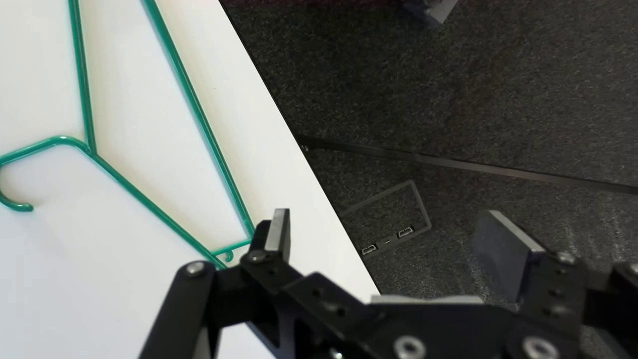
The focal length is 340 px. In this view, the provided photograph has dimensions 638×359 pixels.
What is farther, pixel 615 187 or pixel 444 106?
pixel 615 187

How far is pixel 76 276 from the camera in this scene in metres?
0.387

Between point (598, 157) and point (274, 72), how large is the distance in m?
1.197

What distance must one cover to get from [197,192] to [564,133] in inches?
51.75

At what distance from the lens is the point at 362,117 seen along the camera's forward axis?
1115 mm

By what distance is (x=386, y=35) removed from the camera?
1049 millimetres

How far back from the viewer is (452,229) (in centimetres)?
126.4

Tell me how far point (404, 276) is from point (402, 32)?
86.7 centimetres

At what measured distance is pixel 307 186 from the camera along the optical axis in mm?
379

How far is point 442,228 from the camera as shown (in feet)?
4.132

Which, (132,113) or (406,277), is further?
(406,277)

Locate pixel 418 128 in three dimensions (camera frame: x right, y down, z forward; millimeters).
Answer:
(352, -170, 1144)

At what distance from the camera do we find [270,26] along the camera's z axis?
1.012 metres

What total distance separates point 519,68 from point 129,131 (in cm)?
119.7

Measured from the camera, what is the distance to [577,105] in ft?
3.851

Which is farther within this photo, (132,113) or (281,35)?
(281,35)

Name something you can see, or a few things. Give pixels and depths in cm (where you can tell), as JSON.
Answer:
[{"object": "floor", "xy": [499, 100], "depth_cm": 114.2}, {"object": "table", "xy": [264, 164], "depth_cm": 36.8}, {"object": "hanger", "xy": [90, 149]}]

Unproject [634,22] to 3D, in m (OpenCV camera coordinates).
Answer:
(1.041, -0.508, 1.110)
